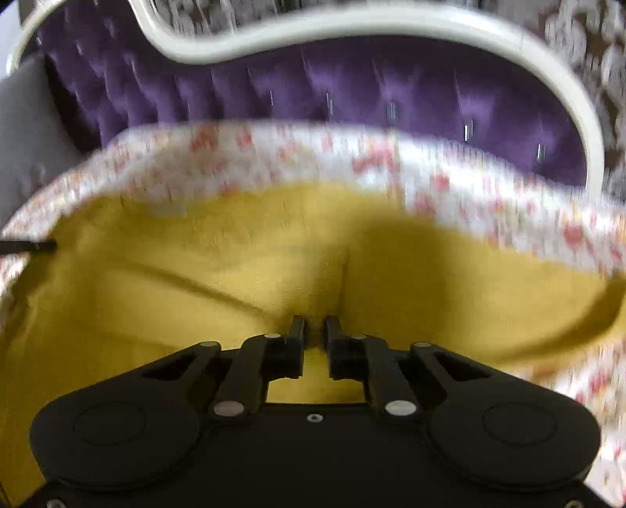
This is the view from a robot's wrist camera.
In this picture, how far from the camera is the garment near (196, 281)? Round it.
Roughly 20 cm.
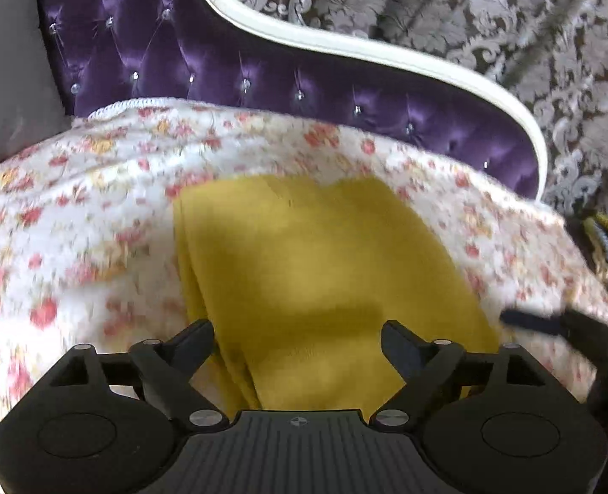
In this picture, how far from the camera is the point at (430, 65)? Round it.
Roughly 45 cm.
